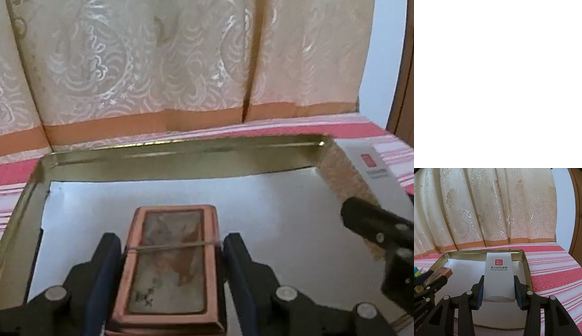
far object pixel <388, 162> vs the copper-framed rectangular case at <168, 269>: pixel <388, 162>
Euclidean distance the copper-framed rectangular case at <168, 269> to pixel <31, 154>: 11.5 inches
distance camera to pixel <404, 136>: 27.9 inches
